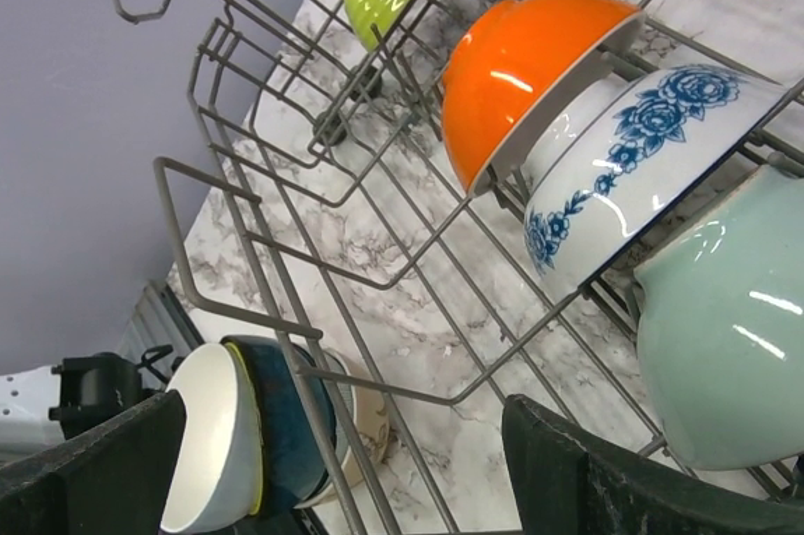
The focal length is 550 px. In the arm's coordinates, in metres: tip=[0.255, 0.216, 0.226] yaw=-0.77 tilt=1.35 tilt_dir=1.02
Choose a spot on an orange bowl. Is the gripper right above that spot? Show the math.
Orange bowl: pixel (529, 57)
Spot straight below the gripper: (626, 479)
Error right in the image ~ 0.037 m (as if seen from straight overhead; perspective puts the point's pixel left of the landing spot)
Error up in the image ~ 0.167 m
Image right, in the arm's axes = (cos(yaw), sin(yaw)) = (cos(-0.77), sin(-0.77)) = (0.718, -0.696)
Image up, in the arm's axes = (-sin(yaw), cos(yaw)) = (0.696, 0.718)
Move = error right * image right + error up * image up = 0.037 * (0.718, -0.696) + 0.167 * (0.696, 0.718) = (0.143, 0.094) m
Goal = tip + move = (0.255, 0.216) + (0.143, 0.094) = (0.398, 0.310) m
Distance to move = sqrt(0.143**2 + 0.094**2) = 0.171 m
Lined up (within 0.02 m)? 0.171 >= 0.02, so no
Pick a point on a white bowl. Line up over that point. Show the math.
White bowl: pixel (678, 120)
Spot straight below the gripper: (626, 479)
Error right in the image ~ 0.084 m
Error up in the image ~ 0.100 m
Image right, in the arm's axes = (cos(yaw), sin(yaw)) = (cos(-0.77), sin(-0.77)) = (0.718, -0.696)
Image up, in the arm's axes = (-sin(yaw), cos(yaw)) = (0.696, 0.718)
Move = error right * image right + error up * image up = 0.084 * (0.718, -0.696) + 0.100 * (0.696, 0.718) = (0.130, 0.013) m
Goal = tip + move = (0.255, 0.216) + (0.130, 0.013) = (0.385, 0.229) m
Distance to move = sqrt(0.130**2 + 0.013**2) = 0.131 m
Lined up to begin with (within 0.02 m)? 0.131 >= 0.02, so no
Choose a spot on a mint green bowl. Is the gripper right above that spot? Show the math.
Mint green bowl: pixel (722, 323)
Spot straight below the gripper: (626, 479)
Error right in the image ~ 0.080 m
Error up in the image ~ 0.026 m
Image right, in the arm's axes = (cos(yaw), sin(yaw)) = (cos(-0.77), sin(-0.77)) = (0.718, -0.696)
Image up, in the arm's axes = (-sin(yaw), cos(yaw)) = (0.696, 0.718)
Move = error right * image right + error up * image up = 0.080 * (0.718, -0.696) + 0.026 * (0.696, 0.718) = (0.076, -0.037) m
Goal = tip + move = (0.255, 0.216) + (0.076, -0.037) = (0.331, 0.179) m
Distance to move = sqrt(0.076**2 + (-0.037)**2) = 0.085 m
Lined up (within 0.02 m)? 0.085 >= 0.02, so no
